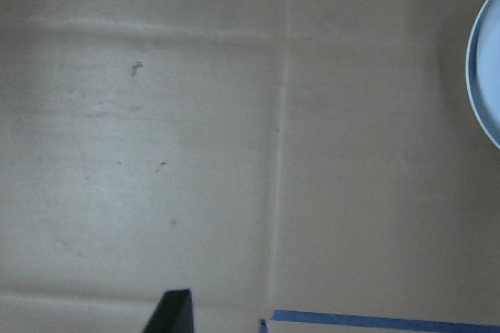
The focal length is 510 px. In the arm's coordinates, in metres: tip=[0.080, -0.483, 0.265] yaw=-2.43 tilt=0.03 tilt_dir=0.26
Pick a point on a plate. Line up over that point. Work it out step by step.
Plate: at (496, 60)
Spot straight below the gripper: (332, 160)
Offset right in the picture: about 0.128 m
Offset up in the picture: about 0.080 m
Picture right, in the arm's axes = (cos(yaw), sin(yaw)) = (cos(-2.43), sin(-2.43)) = (-0.757, -0.653)
Picture up, in the arm's axes = (-sin(yaw), cos(yaw)) = (0.653, -0.757)
Move = offset right * picture right + offset up * picture up = 0.128 * (-0.757, -0.653) + 0.080 * (0.653, -0.757) = (-0.045, -0.144) m
New position = tip + move = (0.080, -0.483) + (-0.045, -0.144) = (0.035, -0.627) m
Distance to move = sqrt((-0.045)^2 + (-0.144)^2) = 0.151 m
Lined up to begin with (within 0.02 m)? 0.151 >= 0.02, so no
